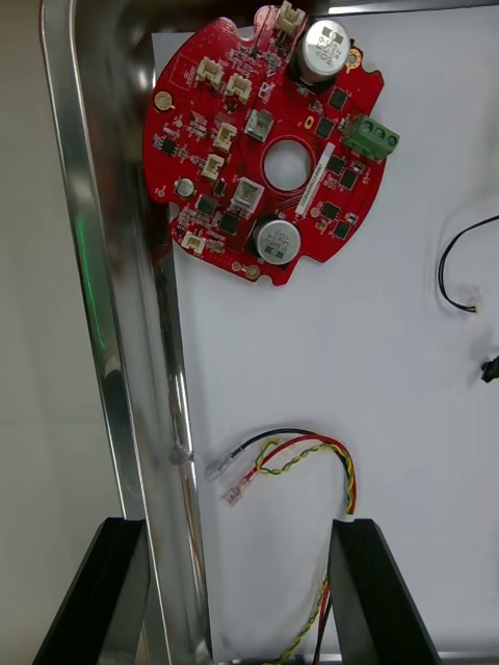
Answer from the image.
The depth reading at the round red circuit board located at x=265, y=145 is 15 cm.
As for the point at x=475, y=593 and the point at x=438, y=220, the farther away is the point at x=475, y=593.
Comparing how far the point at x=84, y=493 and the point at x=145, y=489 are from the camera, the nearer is the point at x=145, y=489.
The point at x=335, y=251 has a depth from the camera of 17 cm.
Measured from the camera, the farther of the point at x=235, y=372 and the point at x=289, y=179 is the point at x=235, y=372.
